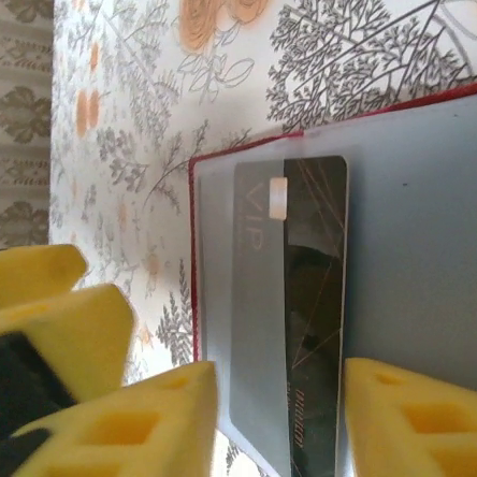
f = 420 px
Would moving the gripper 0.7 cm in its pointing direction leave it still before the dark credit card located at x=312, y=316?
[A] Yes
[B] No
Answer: A
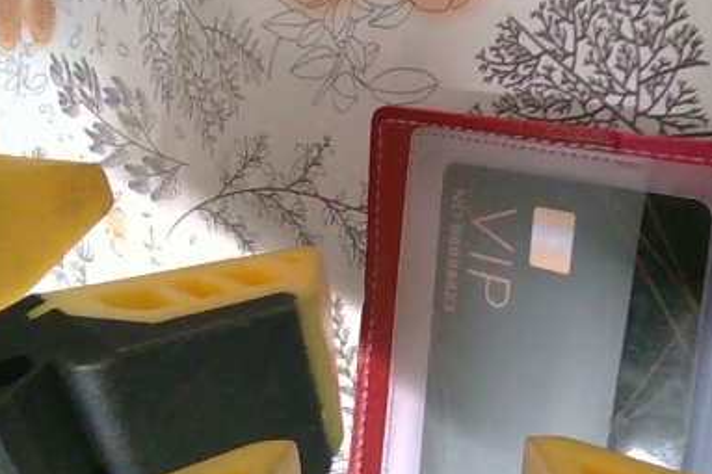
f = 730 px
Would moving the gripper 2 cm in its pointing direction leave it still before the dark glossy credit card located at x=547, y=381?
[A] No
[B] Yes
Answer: B
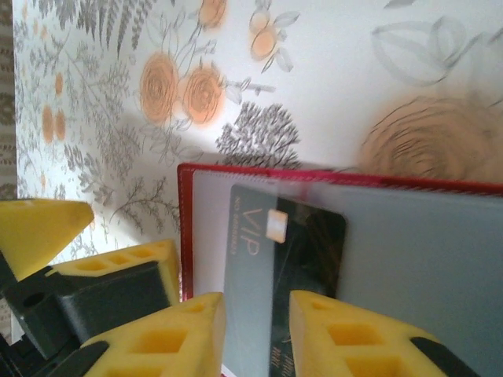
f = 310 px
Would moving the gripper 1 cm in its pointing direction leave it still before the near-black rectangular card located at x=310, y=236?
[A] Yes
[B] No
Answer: A
